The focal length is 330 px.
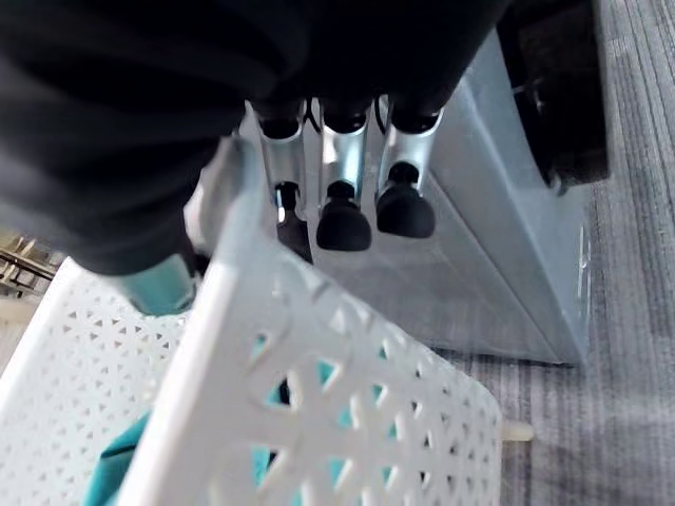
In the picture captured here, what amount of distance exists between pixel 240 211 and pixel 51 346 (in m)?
0.213

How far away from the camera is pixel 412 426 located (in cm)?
12.7

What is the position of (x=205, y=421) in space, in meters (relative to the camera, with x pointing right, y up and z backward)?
(-0.025, -0.030, -0.066)

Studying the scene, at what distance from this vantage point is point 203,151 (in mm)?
66

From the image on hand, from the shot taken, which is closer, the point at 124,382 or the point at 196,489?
the point at 196,489

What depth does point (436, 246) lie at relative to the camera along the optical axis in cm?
24.8

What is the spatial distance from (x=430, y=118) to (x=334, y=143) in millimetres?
35

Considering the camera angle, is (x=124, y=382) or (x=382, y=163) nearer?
(x=382, y=163)

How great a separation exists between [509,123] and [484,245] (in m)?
0.081

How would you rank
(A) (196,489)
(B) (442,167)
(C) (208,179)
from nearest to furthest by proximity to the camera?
(A) (196,489) < (C) (208,179) < (B) (442,167)

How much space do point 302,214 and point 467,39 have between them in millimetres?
92

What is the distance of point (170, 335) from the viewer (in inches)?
10.26

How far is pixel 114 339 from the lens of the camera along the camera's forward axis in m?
0.233

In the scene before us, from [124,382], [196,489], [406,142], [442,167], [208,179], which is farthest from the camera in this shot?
[124,382]

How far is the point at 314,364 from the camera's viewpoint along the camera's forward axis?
90mm

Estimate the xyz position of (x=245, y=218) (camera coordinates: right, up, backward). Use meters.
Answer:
(-0.021, 0.013, -0.082)

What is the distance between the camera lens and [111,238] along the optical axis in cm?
6.7

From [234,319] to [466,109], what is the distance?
144 mm

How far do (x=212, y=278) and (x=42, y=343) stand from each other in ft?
0.695

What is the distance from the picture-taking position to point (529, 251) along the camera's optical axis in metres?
0.239

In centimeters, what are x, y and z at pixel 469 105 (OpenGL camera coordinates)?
(6.5, 7.7, -15.4)

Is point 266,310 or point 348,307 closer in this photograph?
point 266,310

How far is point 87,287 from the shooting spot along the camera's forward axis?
0.742 ft
